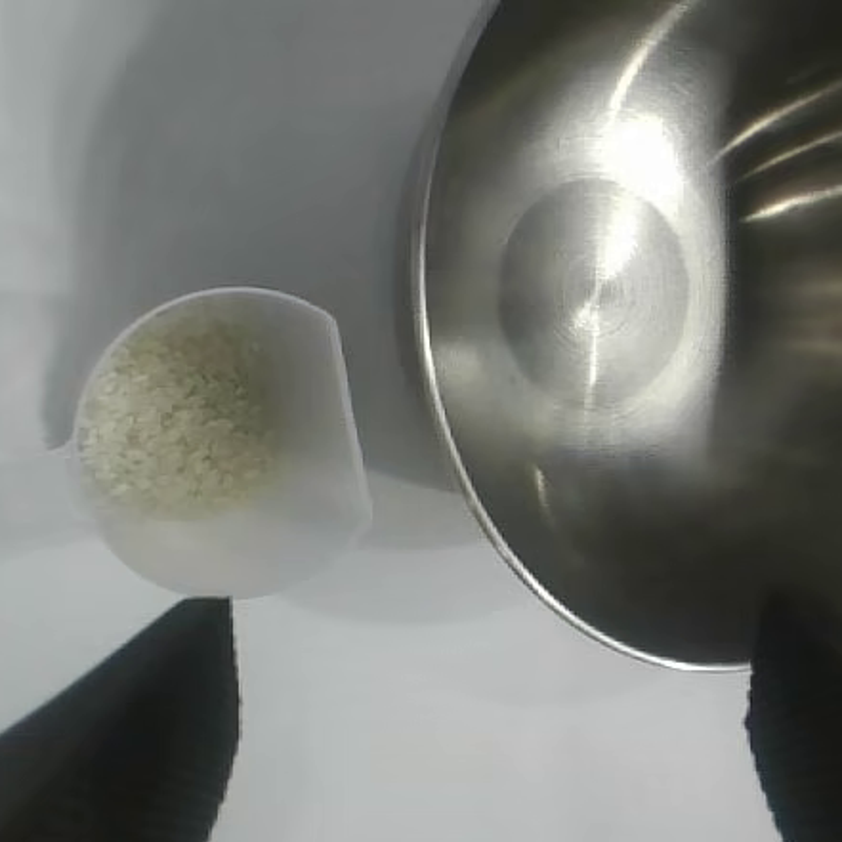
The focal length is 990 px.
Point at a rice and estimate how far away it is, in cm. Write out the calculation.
Pixel: (176, 434)
Edge pixels: (179, 315), (179, 518)
Apparent size = 518 − 315 = 203 px
Physical size ≈ 6.2 cm
Depth = focal length × physical size / apparent size = 990 × 6.2 / 203 = 30.2 cm
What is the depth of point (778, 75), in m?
0.321
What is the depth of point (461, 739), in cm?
35.8
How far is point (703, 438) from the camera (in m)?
0.359
